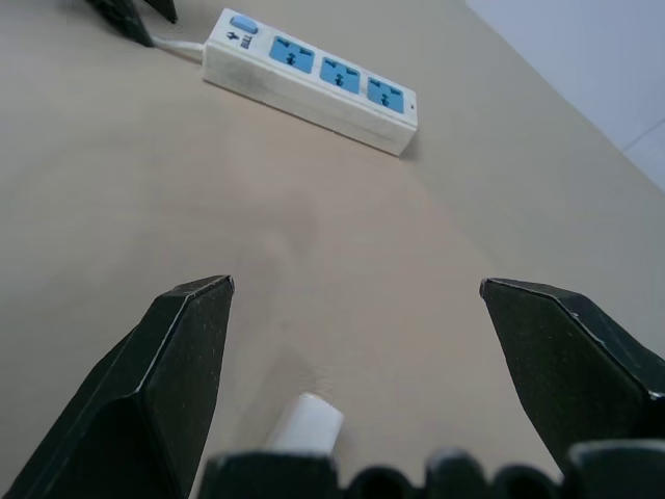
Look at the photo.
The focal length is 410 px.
pixel [275, 428] distance from lens: 19.4 cm
greater camera distance (pixel [248, 212], pixel [469, 229]): pixel [469, 229]
pixel [179, 138] distance from viewpoint: 27.7 cm
